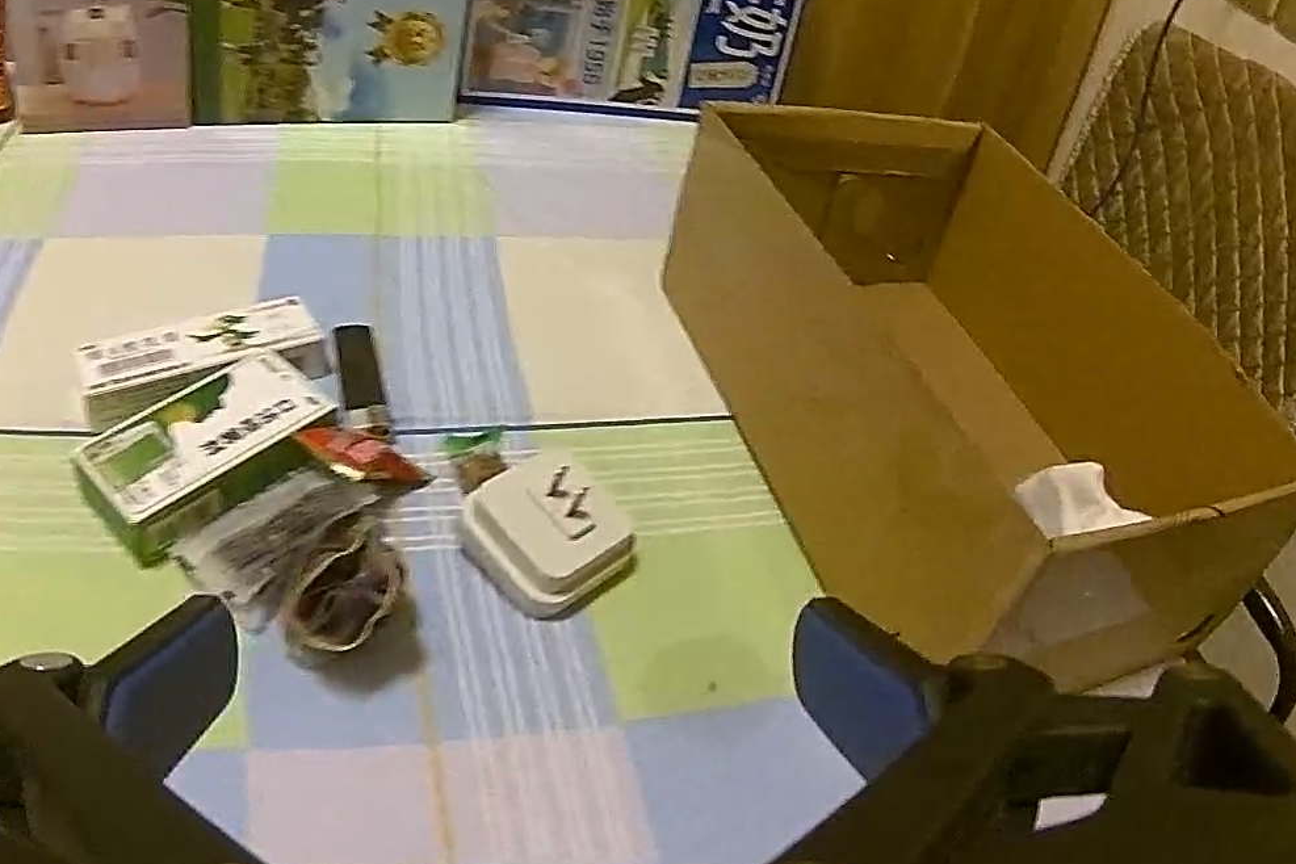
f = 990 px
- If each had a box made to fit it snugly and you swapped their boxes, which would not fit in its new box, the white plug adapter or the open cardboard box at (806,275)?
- the open cardboard box
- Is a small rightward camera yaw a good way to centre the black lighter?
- no
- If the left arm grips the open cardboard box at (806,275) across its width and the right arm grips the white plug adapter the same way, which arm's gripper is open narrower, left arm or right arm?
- right arm
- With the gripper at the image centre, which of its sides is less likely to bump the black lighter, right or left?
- right
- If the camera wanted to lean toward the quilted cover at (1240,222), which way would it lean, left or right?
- right
